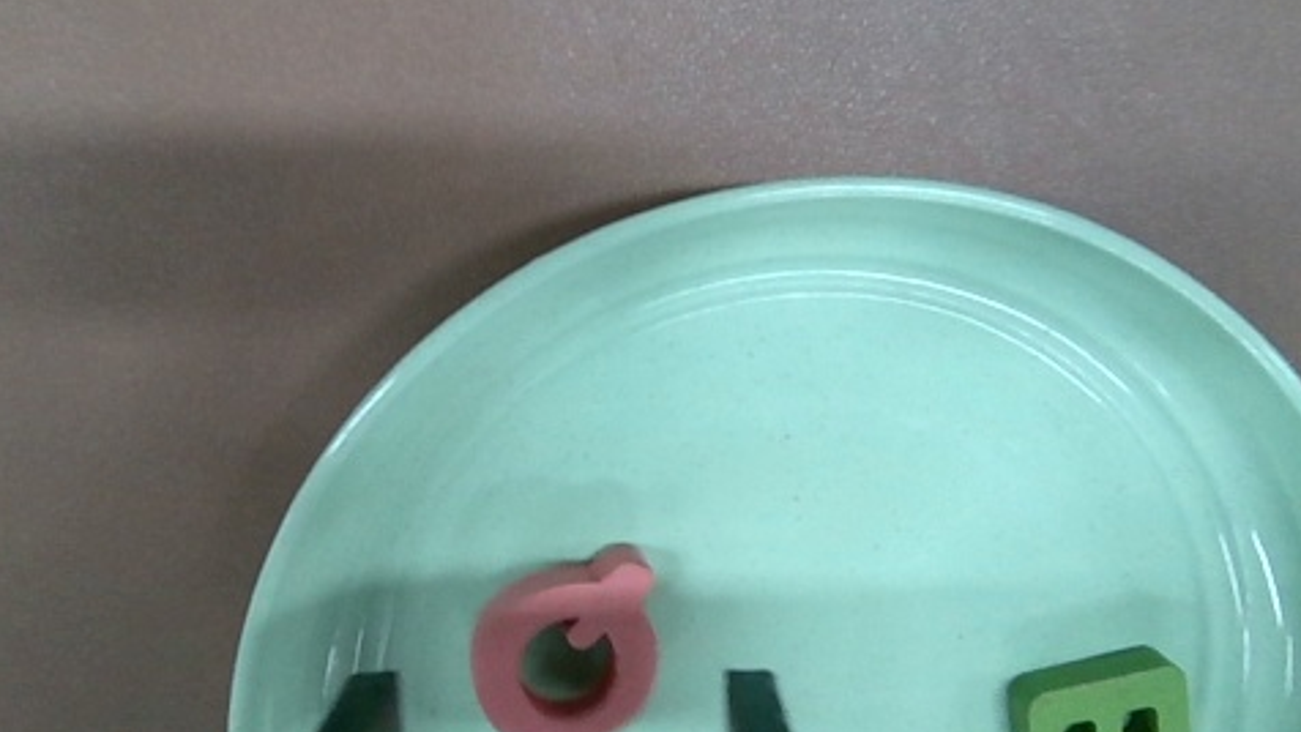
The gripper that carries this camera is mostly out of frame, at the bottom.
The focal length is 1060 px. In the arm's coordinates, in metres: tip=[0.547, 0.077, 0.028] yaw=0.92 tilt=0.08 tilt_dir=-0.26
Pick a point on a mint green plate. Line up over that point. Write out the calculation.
Mint green plate: at (930, 443)
Going straight down, the gripper lands at: (562, 658)
Gap right in the picture ≈ 0.065 m
Gap up in the picture ≈ 0.035 m
Picture right, in the arm's axes = (cos(yaw), sin(yaw)) = (cos(0.92), sin(0.92)) = (0.606, 0.796)
Picture up, in the arm's axes = (-sin(yaw), cos(yaw)) = (-0.796, 0.606)
Move = gap right * picture right + gap up * picture up = 0.065 * (0.606, 0.796) + 0.035 * (-0.796, 0.606) = (0.012, 0.073) m
New position = tip + move = (0.547, 0.077) + (0.012, 0.073) = (0.559, 0.150) m
Length of the move = sqrt(0.012^2 + 0.073^2) = 0.074 m
Already lined up (within 0.02 m)? 0.074 >= 0.02, so no
